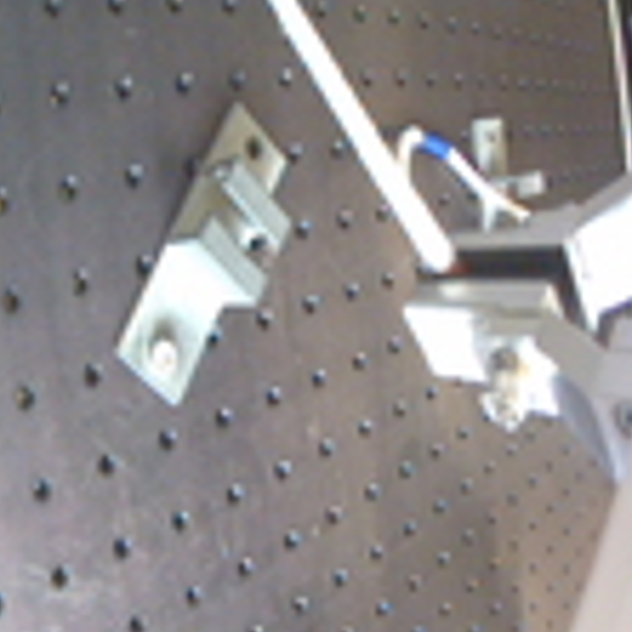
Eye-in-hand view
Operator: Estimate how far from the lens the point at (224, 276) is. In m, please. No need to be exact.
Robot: 0.21 metres
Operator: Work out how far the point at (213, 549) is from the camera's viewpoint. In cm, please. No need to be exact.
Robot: 23 centimetres
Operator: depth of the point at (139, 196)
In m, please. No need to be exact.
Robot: 0.21 metres
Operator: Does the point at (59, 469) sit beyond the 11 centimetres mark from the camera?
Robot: yes
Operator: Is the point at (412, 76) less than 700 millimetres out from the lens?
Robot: yes
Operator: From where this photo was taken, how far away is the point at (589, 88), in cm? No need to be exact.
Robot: 45 centimetres
